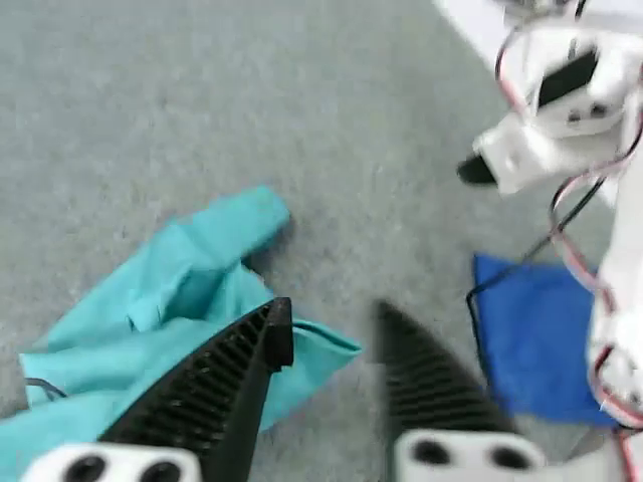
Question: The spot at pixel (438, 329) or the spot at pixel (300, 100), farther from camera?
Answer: The spot at pixel (300, 100) is the farther one.

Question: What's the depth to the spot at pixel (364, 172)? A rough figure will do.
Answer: I'd say 18 inches.

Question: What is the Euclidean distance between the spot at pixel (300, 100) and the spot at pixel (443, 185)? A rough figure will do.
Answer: 7 inches

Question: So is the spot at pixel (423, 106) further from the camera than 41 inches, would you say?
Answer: no

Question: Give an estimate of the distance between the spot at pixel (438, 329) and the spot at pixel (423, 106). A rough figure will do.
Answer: It's about 10 inches.

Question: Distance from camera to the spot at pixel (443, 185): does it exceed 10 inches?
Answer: yes

